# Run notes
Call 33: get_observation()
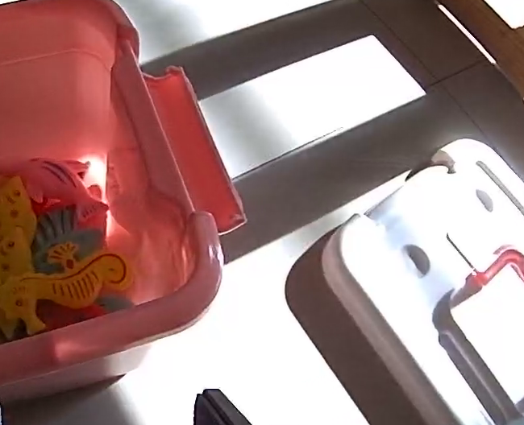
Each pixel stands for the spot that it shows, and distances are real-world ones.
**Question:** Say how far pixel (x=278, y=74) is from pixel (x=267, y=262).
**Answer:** 17.4cm

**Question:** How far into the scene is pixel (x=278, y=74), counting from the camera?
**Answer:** 50.9cm

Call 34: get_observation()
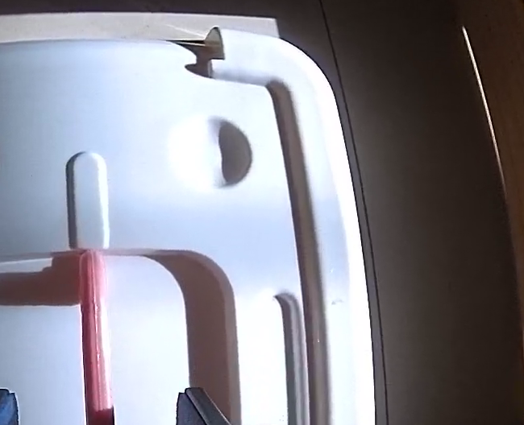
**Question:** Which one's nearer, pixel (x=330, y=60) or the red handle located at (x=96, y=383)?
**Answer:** the red handle located at (x=96, y=383)

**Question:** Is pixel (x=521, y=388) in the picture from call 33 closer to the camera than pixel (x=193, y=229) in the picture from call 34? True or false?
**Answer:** false

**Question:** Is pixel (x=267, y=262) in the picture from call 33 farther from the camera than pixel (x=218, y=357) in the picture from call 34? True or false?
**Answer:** true

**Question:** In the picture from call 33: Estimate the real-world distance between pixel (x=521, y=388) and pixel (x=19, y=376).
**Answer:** 34.7cm

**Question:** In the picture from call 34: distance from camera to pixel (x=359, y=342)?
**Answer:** 21.1cm

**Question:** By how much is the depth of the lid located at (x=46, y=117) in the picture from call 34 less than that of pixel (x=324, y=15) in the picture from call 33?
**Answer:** 36.2cm

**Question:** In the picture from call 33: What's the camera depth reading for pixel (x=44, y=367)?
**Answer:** 20.8cm

